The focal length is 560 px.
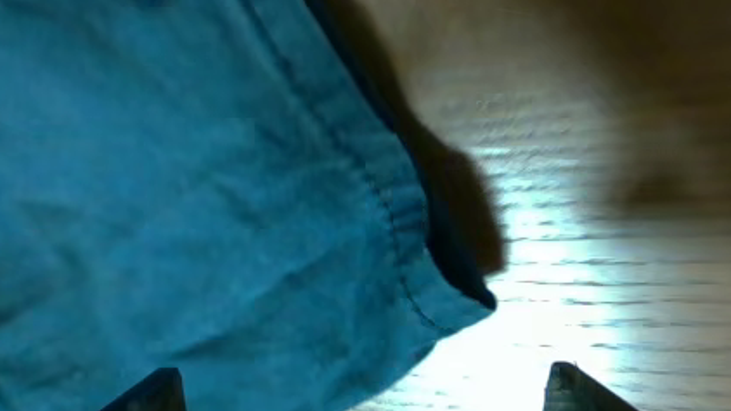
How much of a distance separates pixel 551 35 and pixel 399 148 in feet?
0.126

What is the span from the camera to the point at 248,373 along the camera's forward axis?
6.55 inches

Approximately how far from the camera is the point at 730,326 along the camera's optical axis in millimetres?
115

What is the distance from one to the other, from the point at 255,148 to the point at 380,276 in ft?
0.144

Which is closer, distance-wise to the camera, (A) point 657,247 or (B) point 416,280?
(A) point 657,247

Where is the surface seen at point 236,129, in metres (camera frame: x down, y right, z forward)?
(-0.019, -0.031, 0.137)

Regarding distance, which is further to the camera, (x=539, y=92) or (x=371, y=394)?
(x=371, y=394)

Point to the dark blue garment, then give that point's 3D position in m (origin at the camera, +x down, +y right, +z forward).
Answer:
[71,122], at (-0.023, -0.081, 0.154)

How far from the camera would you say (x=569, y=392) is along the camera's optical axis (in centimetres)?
8.4

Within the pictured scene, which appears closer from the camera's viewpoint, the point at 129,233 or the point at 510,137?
the point at 510,137

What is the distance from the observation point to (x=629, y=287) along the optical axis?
0.119m

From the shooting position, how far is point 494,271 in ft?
0.423

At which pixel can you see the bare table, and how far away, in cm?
(678, 278), 11.5 cm

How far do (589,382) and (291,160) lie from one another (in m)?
0.082

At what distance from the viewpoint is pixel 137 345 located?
175 millimetres

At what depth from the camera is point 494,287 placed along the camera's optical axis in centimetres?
13.0

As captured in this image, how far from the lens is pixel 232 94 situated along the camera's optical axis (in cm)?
13.5

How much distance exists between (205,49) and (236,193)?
36mm

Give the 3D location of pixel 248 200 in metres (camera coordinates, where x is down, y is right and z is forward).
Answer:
(-0.001, -0.030, 0.143)
